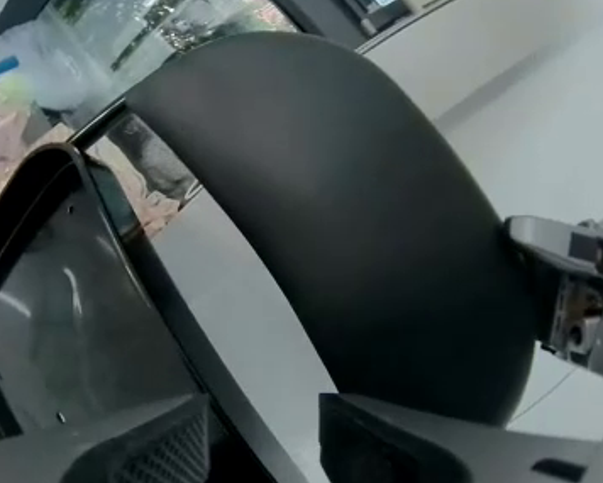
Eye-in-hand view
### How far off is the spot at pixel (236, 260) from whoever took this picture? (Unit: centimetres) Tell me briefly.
About 29.2 centimetres from the camera.

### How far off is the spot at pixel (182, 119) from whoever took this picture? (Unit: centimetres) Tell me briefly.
About 18.4 centimetres from the camera.

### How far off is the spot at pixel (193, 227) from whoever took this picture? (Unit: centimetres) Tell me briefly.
About 27.5 centimetres from the camera.

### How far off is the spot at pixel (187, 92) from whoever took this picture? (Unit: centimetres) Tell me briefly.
About 18.4 centimetres from the camera.

